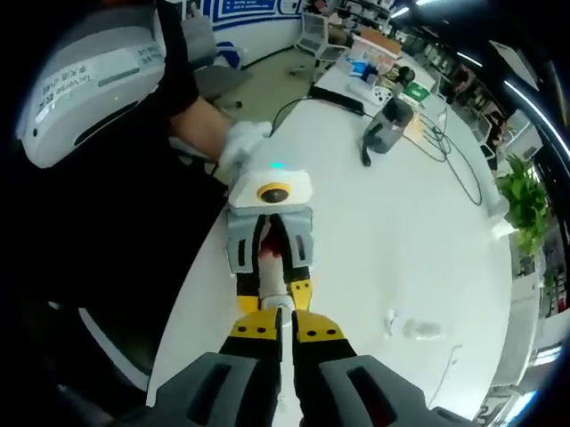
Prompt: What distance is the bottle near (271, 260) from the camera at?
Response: 24.4 centimetres

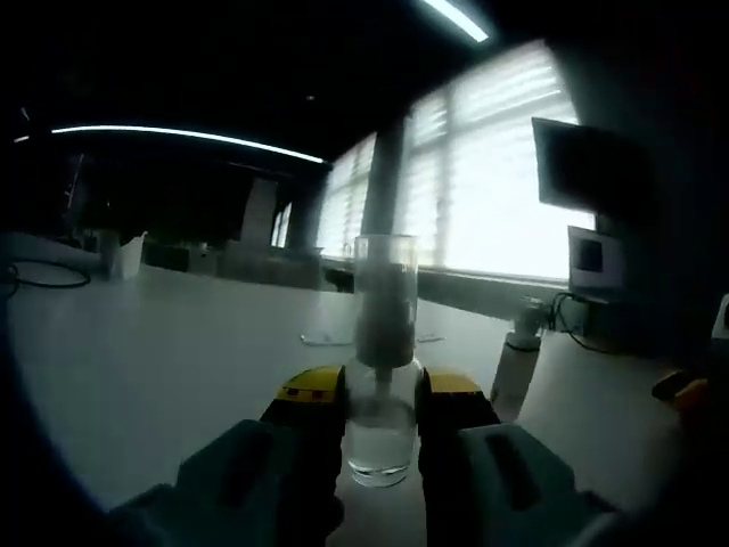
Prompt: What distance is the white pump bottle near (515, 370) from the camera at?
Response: 15.7 centimetres

